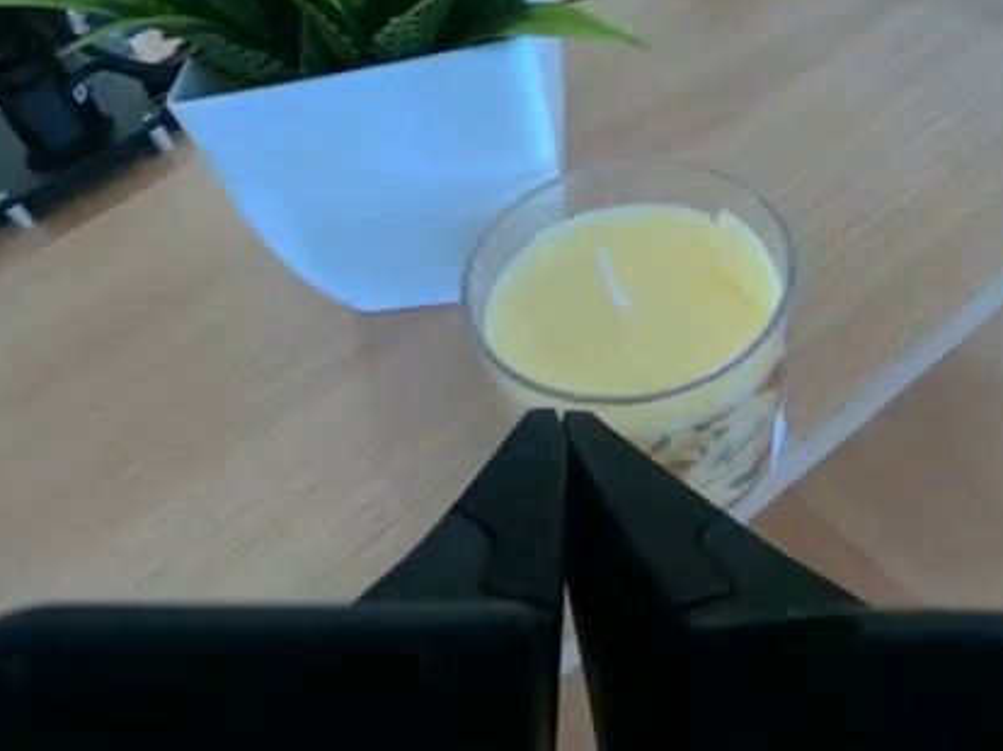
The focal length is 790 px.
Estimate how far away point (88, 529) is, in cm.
16.8
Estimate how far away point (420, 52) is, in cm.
12.8
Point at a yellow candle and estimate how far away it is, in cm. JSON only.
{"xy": [633, 301], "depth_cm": 13.1}
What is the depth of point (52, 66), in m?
0.51
